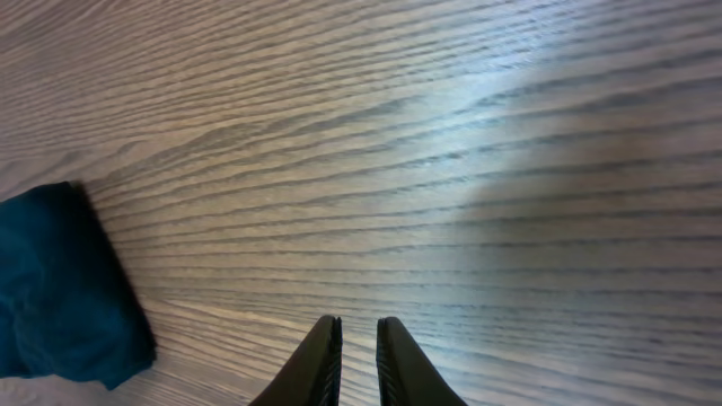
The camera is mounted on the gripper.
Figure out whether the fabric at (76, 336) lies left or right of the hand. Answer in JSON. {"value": "left"}
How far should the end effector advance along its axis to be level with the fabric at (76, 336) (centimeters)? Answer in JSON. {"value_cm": 13.7}
